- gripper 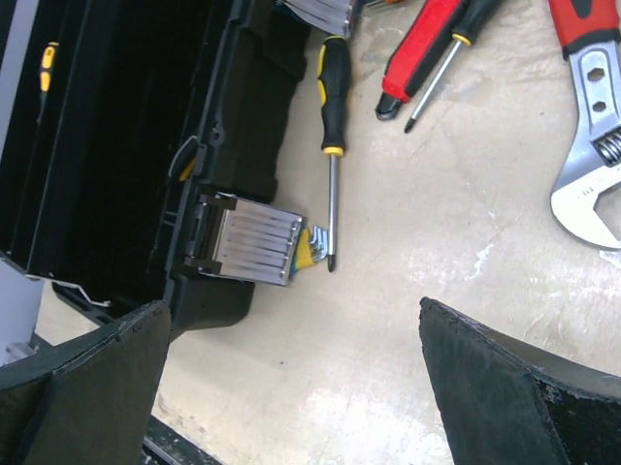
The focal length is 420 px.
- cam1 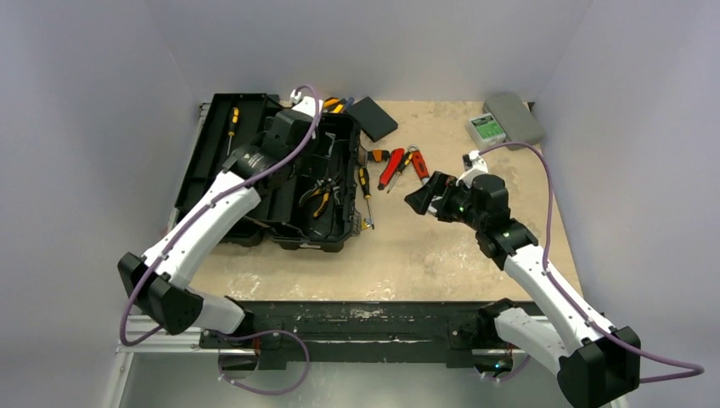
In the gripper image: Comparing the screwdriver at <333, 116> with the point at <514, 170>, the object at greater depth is the screwdriver at <333, 116>.
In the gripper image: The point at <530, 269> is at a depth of 26.8 centimeters.
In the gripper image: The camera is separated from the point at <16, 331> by 70.8 centimeters.
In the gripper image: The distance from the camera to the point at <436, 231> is 30.7 centimeters.
